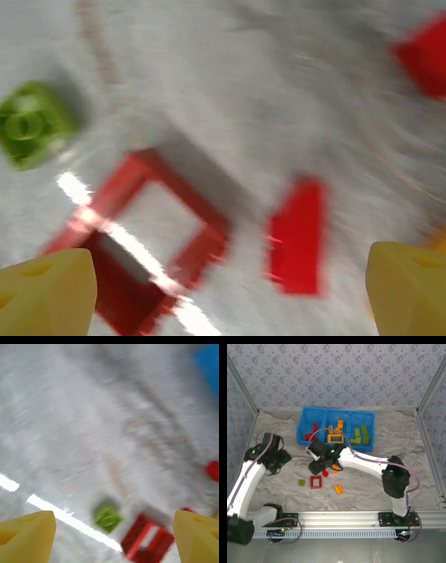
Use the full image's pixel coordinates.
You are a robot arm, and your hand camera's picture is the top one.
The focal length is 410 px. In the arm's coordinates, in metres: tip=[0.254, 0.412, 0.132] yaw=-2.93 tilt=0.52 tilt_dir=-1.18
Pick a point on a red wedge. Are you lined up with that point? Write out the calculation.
Red wedge: pixel (298, 237)
Where the gripper would land: (252, 196)
Offset right in the image: about 0.020 m
Offset up in the image: about -0.012 m
Image right, in the arm's axes = (cos(yaw), sin(yaw)) = (cos(-2.93), sin(-2.93)) = (-0.978, -0.210)
Image up, in the arm's axes = (-sin(yaw), cos(yaw)) = (0.210, -0.978)
Move = offset right * image right + offset up * image up = 0.020 * (-0.978, -0.210) + (-0.012) * (0.210, -0.978) = (-0.022, 0.008) m
Target = tip + move = (0.254, 0.412) + (-0.022, 0.008) = (0.232, 0.420) m
Length of the move = sqrt((-0.022)^2 + 0.008^2) = 0.023 m
Lined up (within 0.02 m)? 0.023 >= 0.02, so no
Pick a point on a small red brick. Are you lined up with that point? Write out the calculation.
Small red brick: pixel (444, 52)
Where the gripper would land: (252, 196)
Offset right in the image: about 0.082 m
Offset up in the image: about 0.062 m
Image right, in the arm's axes = (cos(yaw), sin(yaw)) = (cos(-2.93), sin(-2.93)) = (-0.978, -0.210)
Image up, in the arm's axes = (-sin(yaw), cos(yaw)) = (0.210, -0.978)
Move = offset right * image right + offset up * image up = 0.082 * (-0.978, -0.210) + 0.062 * (0.210, -0.978) = (-0.067, -0.078) m
Target = tip + move = (0.254, 0.412) + (-0.067, -0.078) = (0.187, 0.334) m
Length of the move = sqrt((-0.067)^2 + (-0.078)^2) = 0.103 m
Lined up (within 0.02 m)? 0.103 >= 0.02, so no
